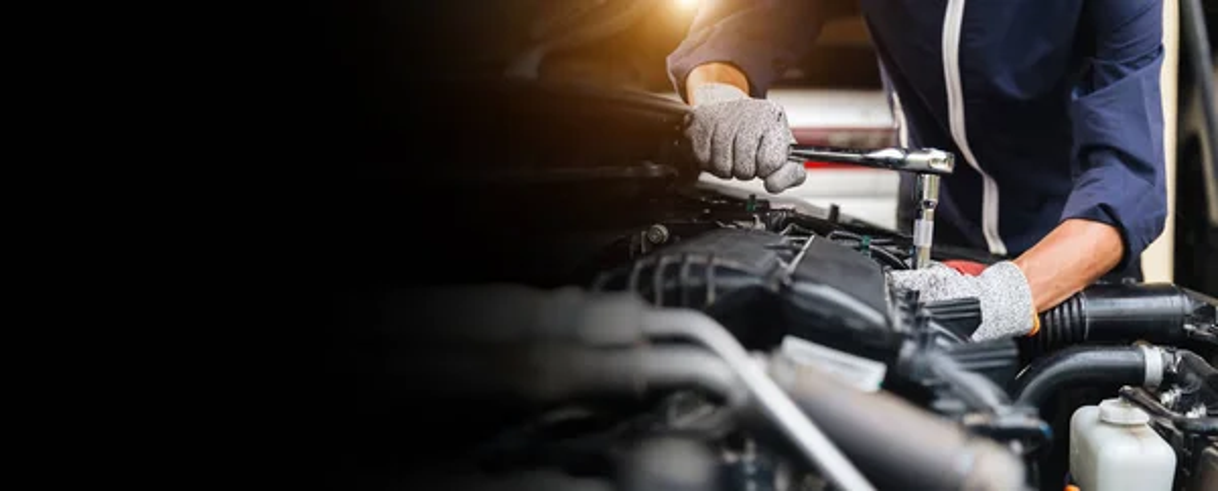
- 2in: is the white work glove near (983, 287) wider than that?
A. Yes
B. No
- A
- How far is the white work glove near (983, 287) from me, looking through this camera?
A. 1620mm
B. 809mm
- A
